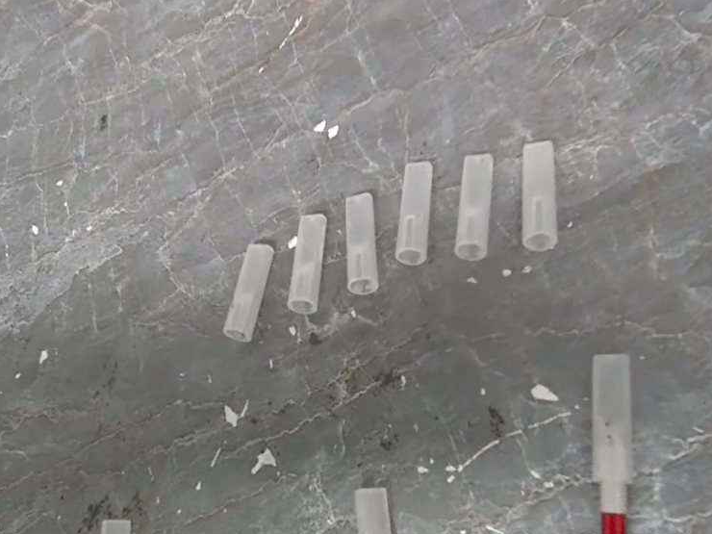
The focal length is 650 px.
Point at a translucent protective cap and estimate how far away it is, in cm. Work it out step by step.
Pixel: (243, 309)
Endpoints: (235, 339), (263, 243)
Span in the image = sqrt((263 - 235)**2 + (339 - 243)**2) = 100 px
Physical span ~ 4.2 cm
Distance from the camera = focal length * physical span / span in the image = 650 * 4.2 / 100 = 27.3 cm
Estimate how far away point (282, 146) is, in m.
0.298
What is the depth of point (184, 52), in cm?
33.5
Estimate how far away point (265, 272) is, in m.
0.280
